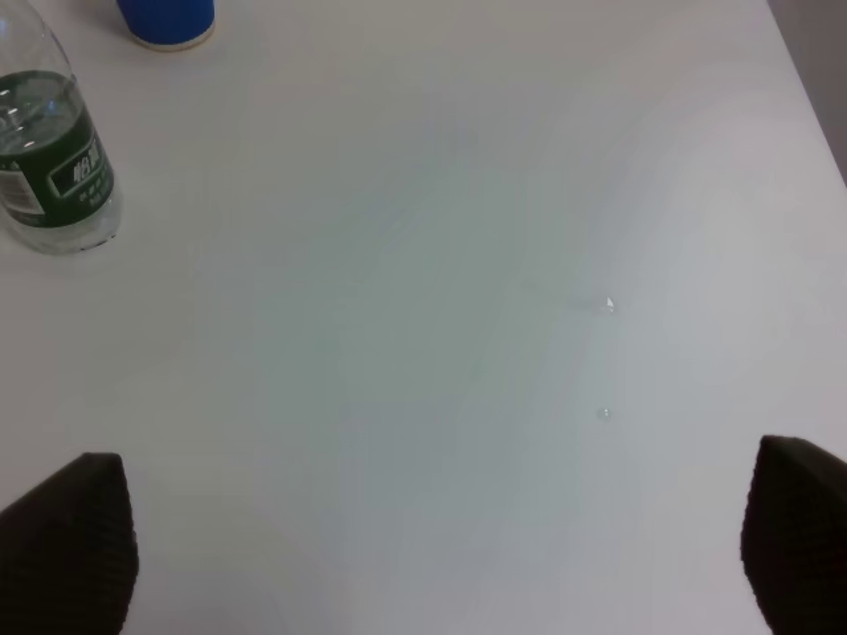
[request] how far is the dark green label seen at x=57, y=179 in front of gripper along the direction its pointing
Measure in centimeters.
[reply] 29.2 cm more.
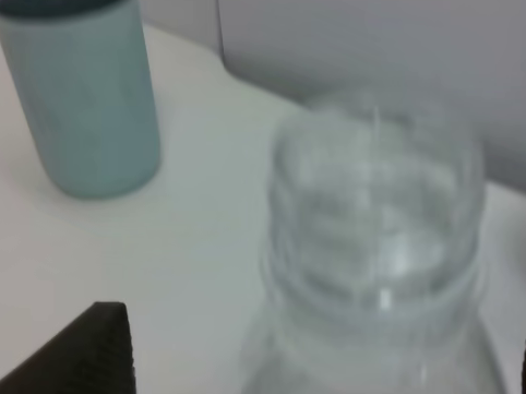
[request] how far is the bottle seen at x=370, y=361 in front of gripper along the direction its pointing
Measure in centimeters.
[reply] 13.0 cm more.
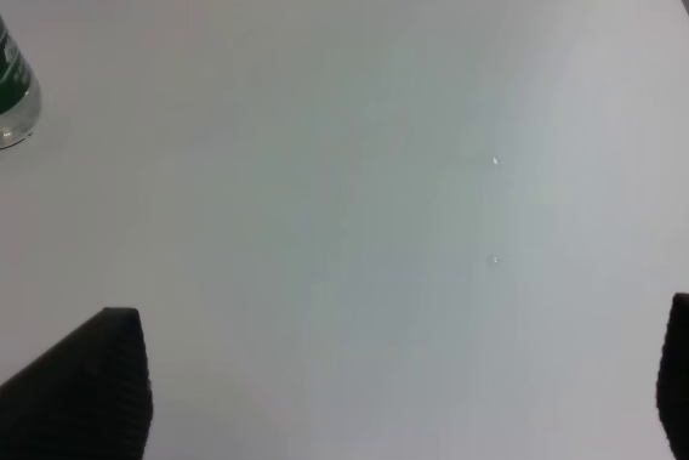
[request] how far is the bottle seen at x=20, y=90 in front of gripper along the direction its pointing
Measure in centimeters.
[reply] 31.1 cm more.
